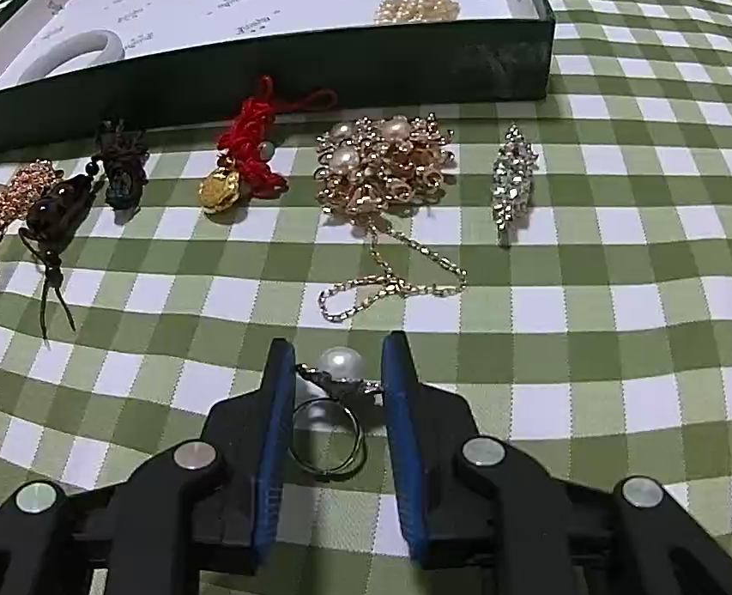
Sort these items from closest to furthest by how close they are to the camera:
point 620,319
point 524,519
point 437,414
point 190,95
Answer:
point 524,519 → point 437,414 → point 620,319 → point 190,95

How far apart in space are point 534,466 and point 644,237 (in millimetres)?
97

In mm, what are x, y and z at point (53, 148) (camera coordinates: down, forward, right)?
(-66, 209, -147)

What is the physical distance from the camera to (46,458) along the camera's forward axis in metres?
0.127

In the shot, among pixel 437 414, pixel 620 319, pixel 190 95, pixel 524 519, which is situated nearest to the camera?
pixel 524 519

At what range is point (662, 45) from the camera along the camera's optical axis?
0.640 feet

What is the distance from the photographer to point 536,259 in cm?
14.4

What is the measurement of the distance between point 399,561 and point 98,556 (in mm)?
64

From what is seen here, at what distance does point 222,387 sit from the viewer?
0.445 ft

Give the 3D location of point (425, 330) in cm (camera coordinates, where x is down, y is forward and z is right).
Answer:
(0.9, 13.8, 1.6)

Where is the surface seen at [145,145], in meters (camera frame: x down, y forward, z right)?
(-0.060, 0.193, -0.089)

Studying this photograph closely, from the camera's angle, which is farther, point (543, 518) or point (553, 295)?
point (553, 295)

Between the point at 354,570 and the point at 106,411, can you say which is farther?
the point at 106,411

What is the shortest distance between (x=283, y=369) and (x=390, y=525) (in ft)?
0.141

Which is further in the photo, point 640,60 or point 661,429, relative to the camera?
point 640,60

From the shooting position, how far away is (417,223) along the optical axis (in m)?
0.157

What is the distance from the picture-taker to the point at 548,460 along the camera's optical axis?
0.114 metres

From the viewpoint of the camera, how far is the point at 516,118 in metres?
0.178

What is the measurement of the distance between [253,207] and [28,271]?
9.1cm

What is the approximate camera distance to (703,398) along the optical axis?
0.372 ft

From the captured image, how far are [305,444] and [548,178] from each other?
4.33 inches

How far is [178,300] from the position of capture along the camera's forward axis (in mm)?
153

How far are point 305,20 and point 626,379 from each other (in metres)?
0.217
